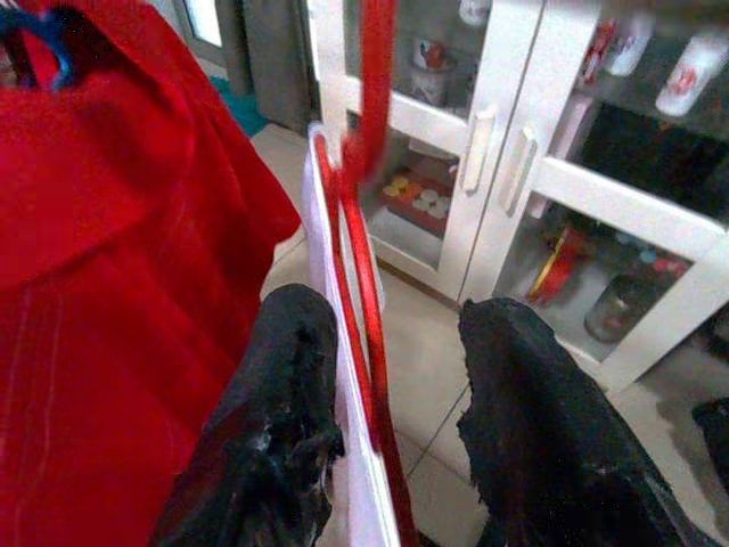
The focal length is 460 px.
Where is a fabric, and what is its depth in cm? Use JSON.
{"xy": [277, 447], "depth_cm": 6.2}
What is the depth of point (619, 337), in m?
0.854
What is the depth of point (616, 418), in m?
0.067
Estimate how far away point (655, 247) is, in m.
0.689
